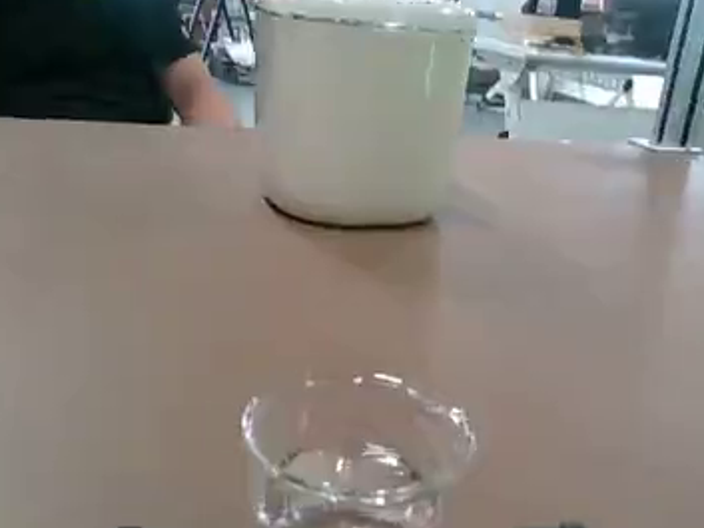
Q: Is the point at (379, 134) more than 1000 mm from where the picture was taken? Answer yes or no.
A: no
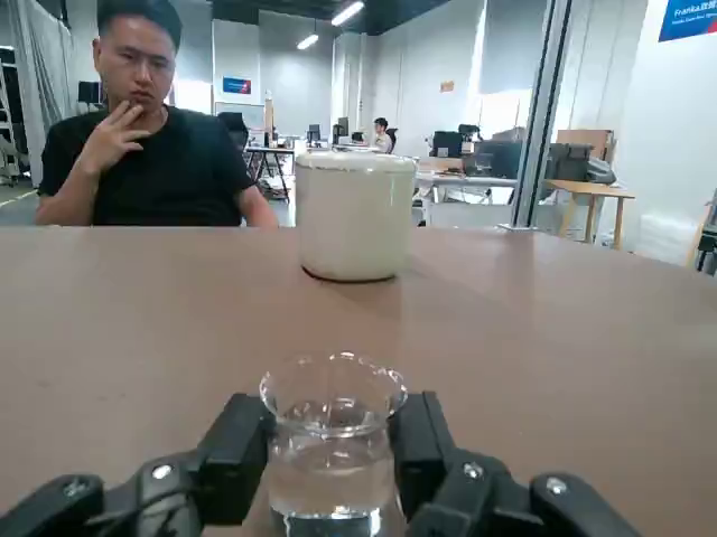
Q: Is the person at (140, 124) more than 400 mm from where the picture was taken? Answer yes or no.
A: yes
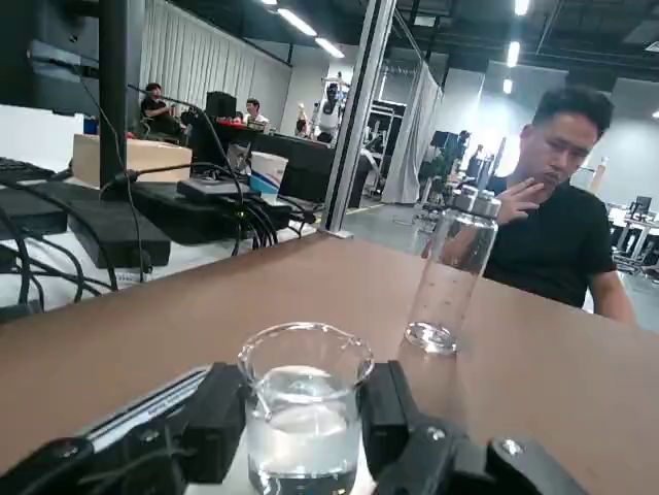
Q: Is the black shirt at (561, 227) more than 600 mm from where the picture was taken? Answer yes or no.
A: yes
